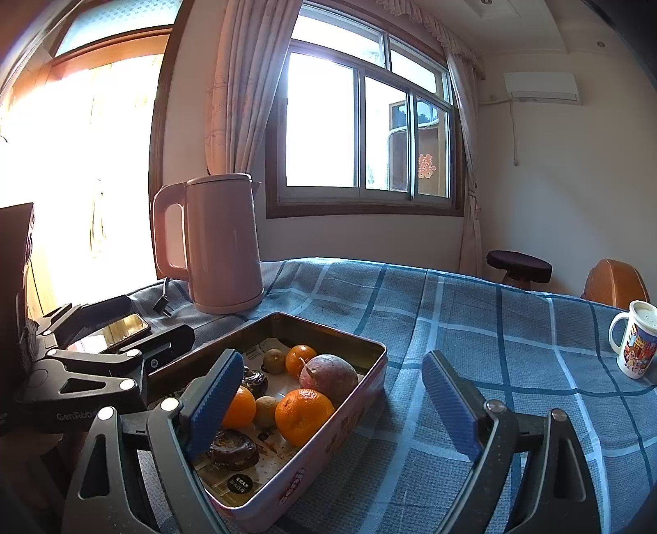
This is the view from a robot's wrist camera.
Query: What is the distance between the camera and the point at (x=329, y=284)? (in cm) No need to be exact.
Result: 44
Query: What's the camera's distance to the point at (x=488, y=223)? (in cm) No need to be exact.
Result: 214
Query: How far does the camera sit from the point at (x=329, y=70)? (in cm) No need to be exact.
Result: 114
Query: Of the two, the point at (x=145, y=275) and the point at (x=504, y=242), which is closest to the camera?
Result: point at (x=145, y=275)
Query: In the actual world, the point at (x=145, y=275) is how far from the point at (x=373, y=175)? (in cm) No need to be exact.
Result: 147
